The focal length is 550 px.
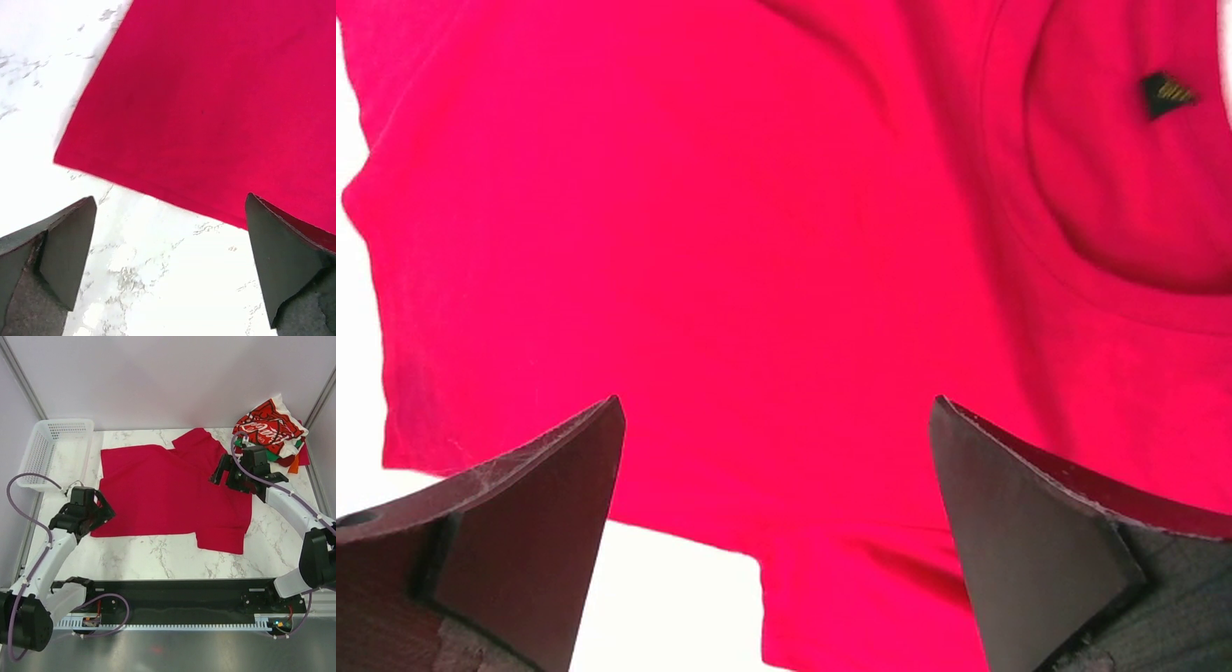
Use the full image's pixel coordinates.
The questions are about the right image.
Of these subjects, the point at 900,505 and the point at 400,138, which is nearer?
the point at 900,505

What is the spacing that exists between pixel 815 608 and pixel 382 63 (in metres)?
0.519

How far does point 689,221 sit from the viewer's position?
314 millimetres

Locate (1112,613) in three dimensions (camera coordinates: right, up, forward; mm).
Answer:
(42, -35, 68)

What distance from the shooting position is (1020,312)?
238mm

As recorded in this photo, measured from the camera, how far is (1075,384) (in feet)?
0.762

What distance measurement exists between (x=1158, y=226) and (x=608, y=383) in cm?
31.1

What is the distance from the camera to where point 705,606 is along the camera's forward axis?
13.88 inches

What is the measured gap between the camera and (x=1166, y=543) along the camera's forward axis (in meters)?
0.059

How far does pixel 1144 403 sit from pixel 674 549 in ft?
0.924

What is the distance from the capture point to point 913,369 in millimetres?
264

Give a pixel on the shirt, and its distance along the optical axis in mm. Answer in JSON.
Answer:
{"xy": [728, 238], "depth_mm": 304}

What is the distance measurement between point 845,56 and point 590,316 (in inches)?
8.82

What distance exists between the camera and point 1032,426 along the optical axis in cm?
24.2

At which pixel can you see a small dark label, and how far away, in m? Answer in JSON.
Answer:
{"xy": [1170, 92], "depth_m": 0.205}

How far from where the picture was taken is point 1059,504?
8.1 centimetres

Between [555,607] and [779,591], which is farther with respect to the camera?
[779,591]

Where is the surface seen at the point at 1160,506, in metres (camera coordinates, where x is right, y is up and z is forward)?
(0.054, -0.024, 0.077)

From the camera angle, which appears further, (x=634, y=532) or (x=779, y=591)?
(x=634, y=532)

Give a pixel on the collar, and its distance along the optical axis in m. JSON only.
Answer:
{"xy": [1038, 233], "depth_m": 0.231}
